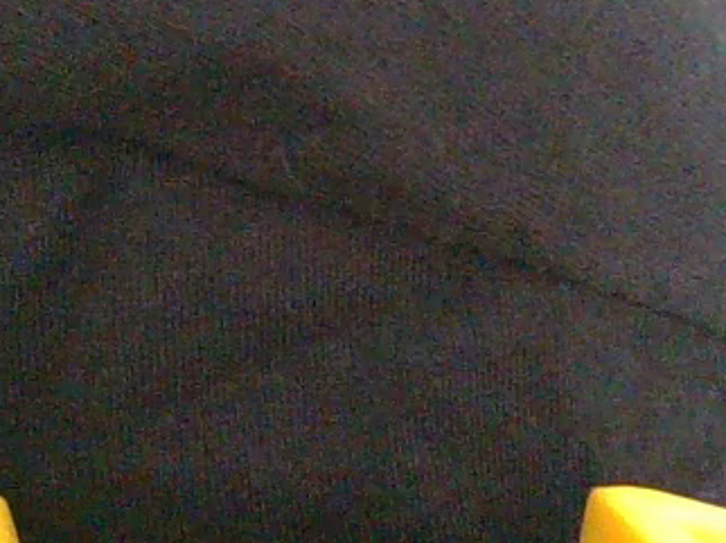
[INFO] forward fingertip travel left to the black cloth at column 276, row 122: 1.9 cm
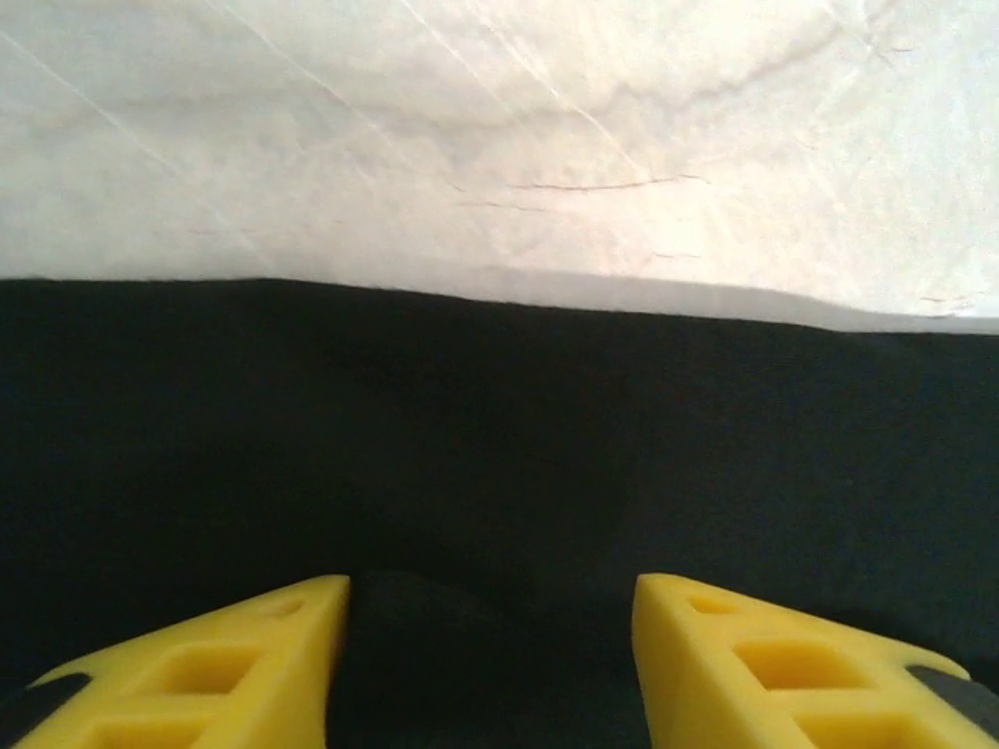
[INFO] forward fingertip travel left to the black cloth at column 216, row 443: 1.0 cm
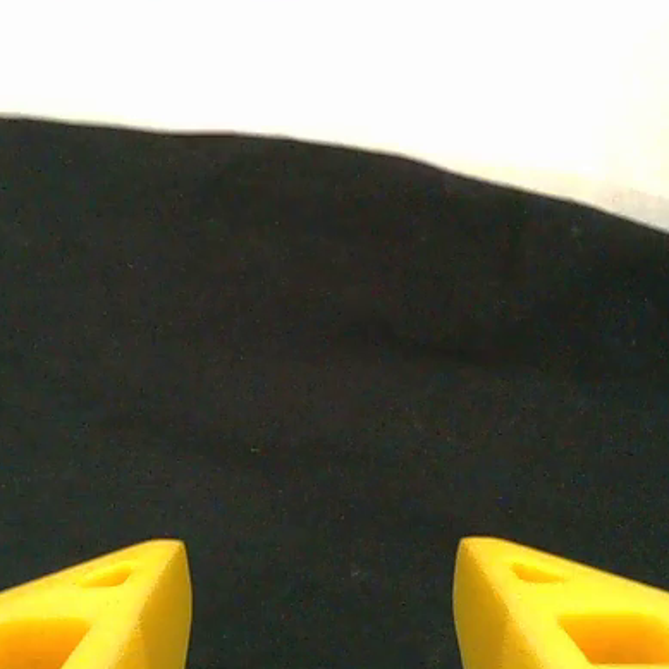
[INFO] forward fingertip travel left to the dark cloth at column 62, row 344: 9.6 cm
